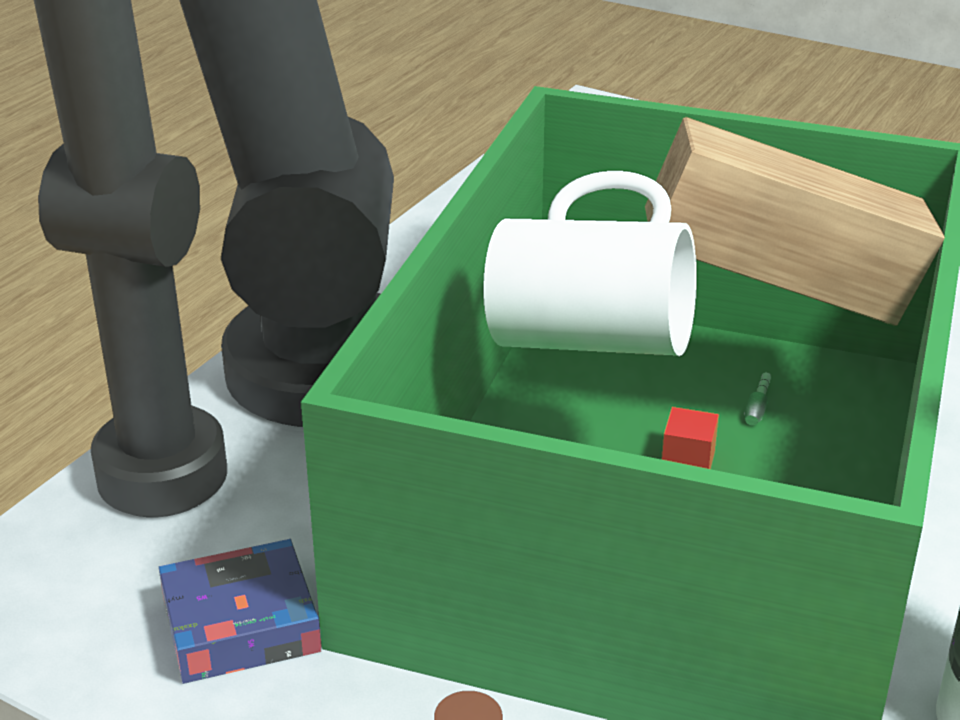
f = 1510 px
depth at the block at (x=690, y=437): 950 millimeters
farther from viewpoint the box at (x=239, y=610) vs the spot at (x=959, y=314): the spot at (x=959, y=314)
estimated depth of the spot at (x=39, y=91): 3073 millimeters
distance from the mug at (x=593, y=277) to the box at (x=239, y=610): 267 millimeters
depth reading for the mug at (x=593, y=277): 831 millimeters
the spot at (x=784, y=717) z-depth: 758 millimeters
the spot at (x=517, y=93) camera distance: 3060 millimeters
